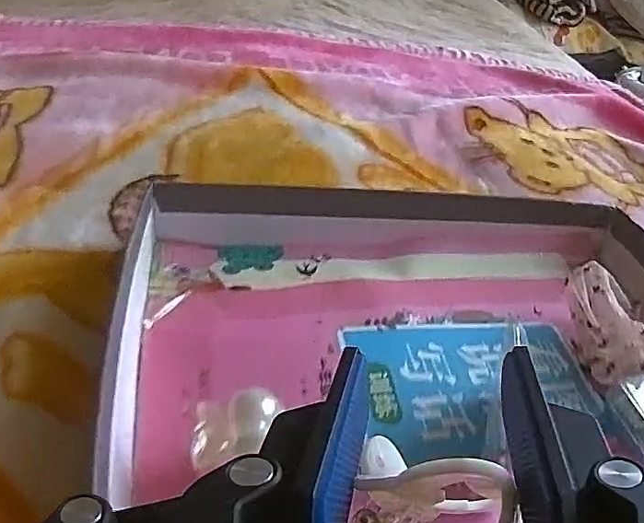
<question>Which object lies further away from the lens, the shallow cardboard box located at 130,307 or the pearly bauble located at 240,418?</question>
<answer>the shallow cardboard box</answer>
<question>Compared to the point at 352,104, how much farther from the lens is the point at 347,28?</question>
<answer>approximately 28.0 centimeters</answer>
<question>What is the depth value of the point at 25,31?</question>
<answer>approximately 54.3 centimeters</answer>
